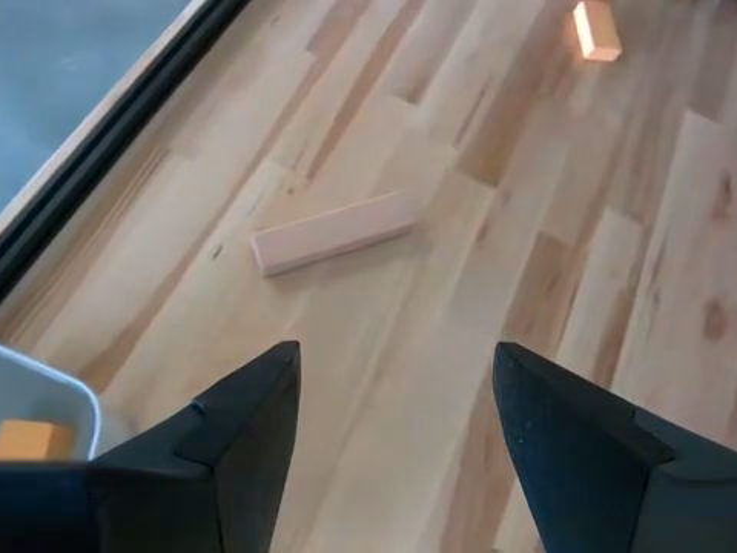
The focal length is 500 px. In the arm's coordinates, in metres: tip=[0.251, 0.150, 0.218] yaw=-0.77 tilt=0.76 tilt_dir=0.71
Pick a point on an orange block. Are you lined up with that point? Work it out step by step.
Orange block: pixel (26, 441)
Where the gripper would land if lowered vertically: (346, 451)
Gap right in the image ≈ -0.183 m
Gap up in the image ≈ 0.001 m
Image right, in the arm's axes = (cos(yaw), sin(yaw)) = (cos(-0.77), sin(-0.77)) = (0.718, -0.696)
Image up, in the arm's axes = (-sin(yaw), cos(yaw)) = (0.696, 0.718)
Move = gap right × image right + gap up × image up = -0.183 × (0.718, -0.696) + 0.001 × (0.696, 0.718) = (-0.131, 0.128) m
Goal = tip + move = (0.251, 0.150) + (-0.131, 0.128) = (0.120, 0.278) m
Distance to move = √((-0.131)² + 0.128²) = 0.183 m
Lined up (within 0.02 m)? 0.183 ≥ 0.02, so no
